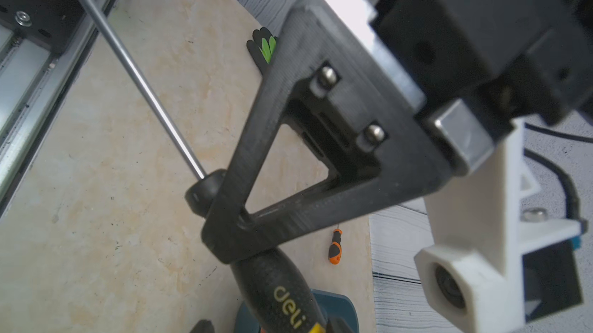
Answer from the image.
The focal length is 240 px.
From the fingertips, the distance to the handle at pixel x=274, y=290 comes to 1.5cm.
